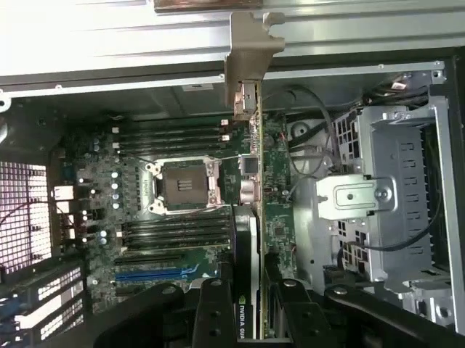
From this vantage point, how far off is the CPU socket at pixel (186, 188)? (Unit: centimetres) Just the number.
38.4
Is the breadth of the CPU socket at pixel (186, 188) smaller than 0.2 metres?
Yes
